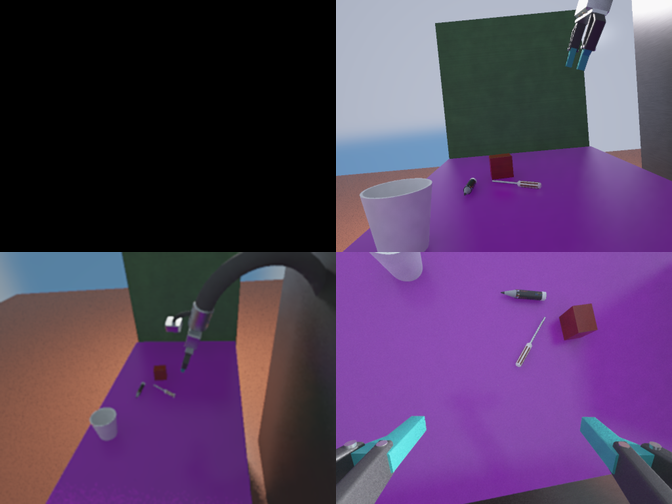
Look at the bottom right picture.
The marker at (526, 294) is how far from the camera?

360 millimeters

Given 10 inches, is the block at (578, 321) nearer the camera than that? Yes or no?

No

